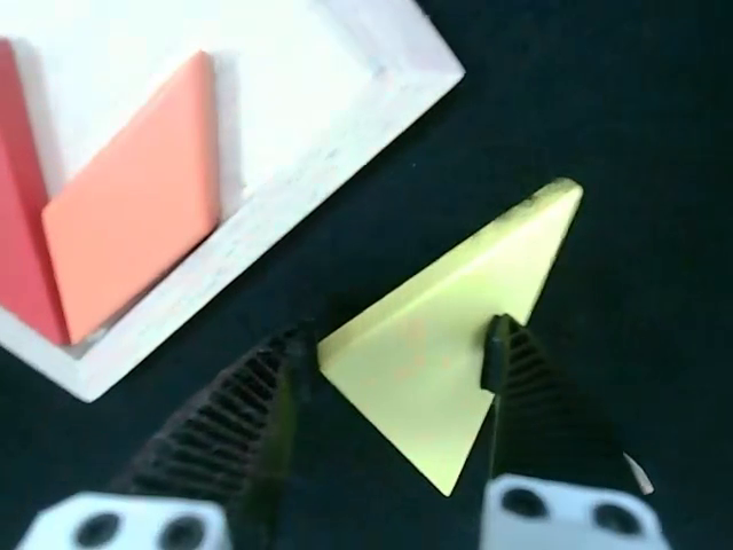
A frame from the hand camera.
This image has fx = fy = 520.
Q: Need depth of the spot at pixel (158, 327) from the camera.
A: 117 mm
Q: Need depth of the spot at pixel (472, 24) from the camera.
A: 91 mm
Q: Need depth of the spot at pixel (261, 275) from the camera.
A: 119 mm
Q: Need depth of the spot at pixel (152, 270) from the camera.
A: 108 mm
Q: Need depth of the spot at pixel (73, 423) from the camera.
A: 149 mm
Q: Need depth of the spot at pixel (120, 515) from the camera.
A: 75 mm
